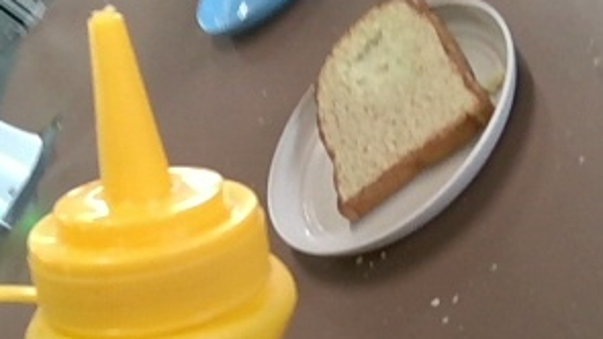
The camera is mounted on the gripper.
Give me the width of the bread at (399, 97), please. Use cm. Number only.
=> 10.9
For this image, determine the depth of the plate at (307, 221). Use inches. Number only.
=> 21.4
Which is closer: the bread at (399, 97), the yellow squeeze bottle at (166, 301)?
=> yellow squeeze bottle
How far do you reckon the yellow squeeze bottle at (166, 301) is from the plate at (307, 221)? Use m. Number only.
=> 0.434
